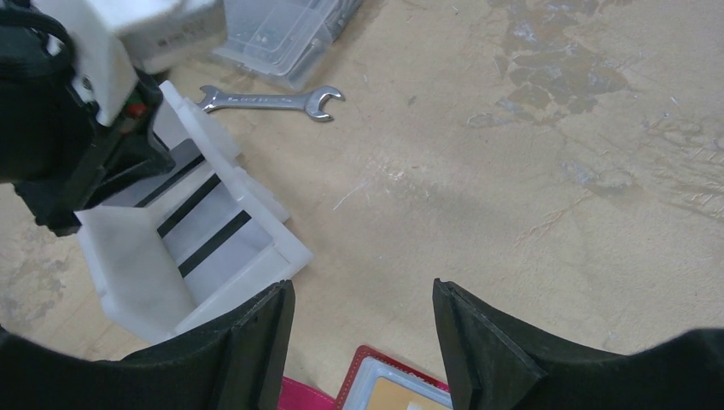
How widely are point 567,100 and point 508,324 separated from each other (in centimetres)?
24.4

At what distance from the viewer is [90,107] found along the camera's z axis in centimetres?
16.2

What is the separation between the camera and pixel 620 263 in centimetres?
23.1

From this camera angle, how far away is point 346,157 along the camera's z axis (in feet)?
1.044

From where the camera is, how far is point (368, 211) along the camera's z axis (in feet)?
0.967

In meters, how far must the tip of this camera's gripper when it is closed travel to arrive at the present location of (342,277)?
0.137

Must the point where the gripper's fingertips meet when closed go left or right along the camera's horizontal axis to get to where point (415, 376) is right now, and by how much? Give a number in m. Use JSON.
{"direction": "right", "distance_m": 0.032}

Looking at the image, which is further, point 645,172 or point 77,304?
point 77,304

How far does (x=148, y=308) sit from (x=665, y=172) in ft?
1.181

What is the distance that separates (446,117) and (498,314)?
229 mm

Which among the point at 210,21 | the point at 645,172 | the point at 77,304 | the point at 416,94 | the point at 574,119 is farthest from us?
the point at 77,304

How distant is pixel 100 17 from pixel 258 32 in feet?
0.758

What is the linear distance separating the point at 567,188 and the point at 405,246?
120 mm

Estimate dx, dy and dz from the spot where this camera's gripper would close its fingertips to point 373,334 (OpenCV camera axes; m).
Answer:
(0.006, 0.052, 0.113)

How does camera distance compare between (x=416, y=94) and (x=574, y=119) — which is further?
(x=416, y=94)

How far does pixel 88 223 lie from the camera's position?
0.274 metres

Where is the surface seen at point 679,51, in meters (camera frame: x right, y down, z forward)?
(0.224, -0.113, 0.264)

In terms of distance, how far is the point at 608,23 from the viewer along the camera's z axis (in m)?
0.288

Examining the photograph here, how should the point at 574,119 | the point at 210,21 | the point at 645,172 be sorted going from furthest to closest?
the point at 574,119 → the point at 645,172 → the point at 210,21

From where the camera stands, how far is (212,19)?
0.158m

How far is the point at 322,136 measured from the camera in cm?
33.3

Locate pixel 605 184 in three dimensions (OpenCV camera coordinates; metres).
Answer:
(0.161, -0.017, 0.249)

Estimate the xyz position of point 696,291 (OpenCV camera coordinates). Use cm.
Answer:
(19.2, 4.8, 21.4)

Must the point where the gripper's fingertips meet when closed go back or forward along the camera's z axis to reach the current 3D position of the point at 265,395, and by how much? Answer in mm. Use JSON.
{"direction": "back", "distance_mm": 43}

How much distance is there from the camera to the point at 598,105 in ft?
0.882

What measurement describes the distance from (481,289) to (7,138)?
0.260 metres

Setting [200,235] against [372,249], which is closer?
[372,249]
